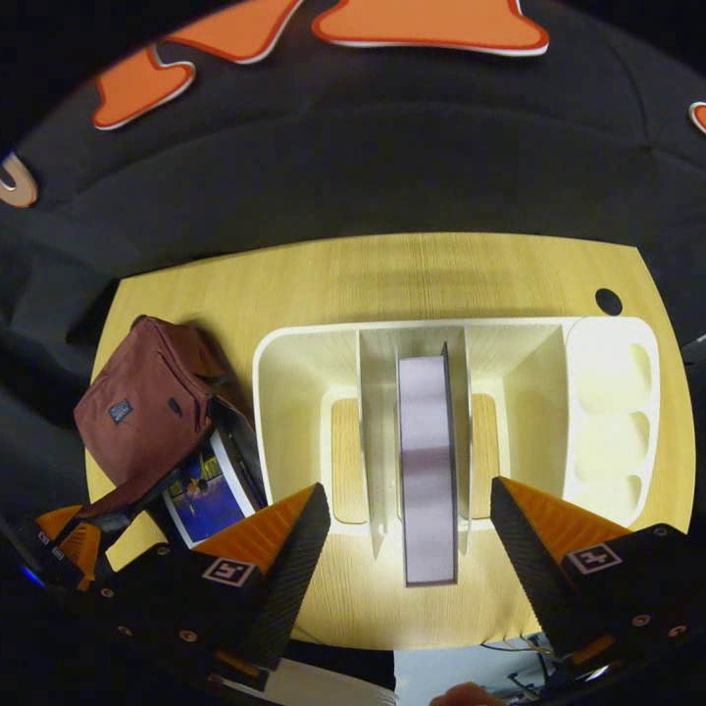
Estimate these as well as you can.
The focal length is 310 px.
the upright book breadth: 29 millimetres
camera proximity the bookshelf vs the upright book: The upright book
